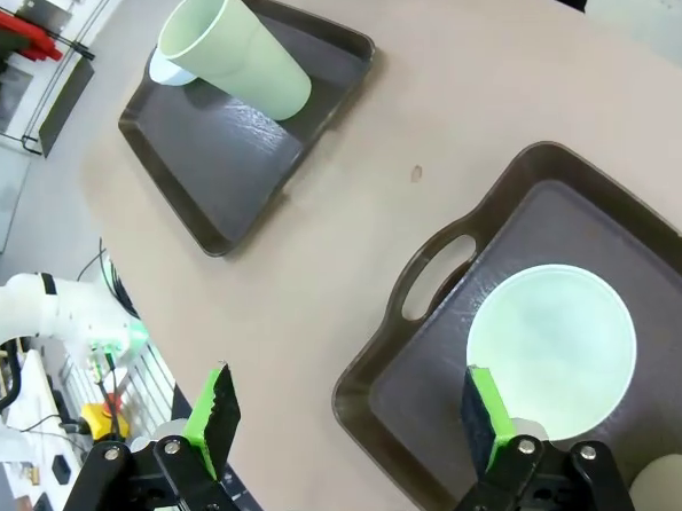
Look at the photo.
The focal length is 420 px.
With pixel (165, 502) set to zero depth, pixel (459, 307) sits at 23.4 cm.
The range from the camera to the mint bowl at (553, 351) is 24.1 cm.
Judging by eye, pixel (173, 236) is 50.5 cm from the camera.
The distance from the camera to pixel (205, 308) comes out to 45.7 cm.
When pixel (601, 196) and pixel (140, 354) are compared by distance to the camera, the closer is pixel (601, 196).
